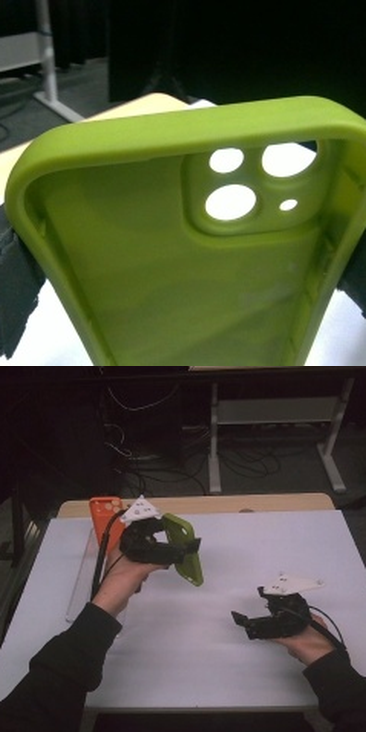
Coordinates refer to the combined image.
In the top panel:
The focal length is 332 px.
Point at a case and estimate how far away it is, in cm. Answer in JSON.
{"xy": [156, 252], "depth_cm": 8.5}
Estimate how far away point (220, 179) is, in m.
0.074
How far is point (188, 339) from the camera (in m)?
0.115
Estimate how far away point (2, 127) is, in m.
1.602
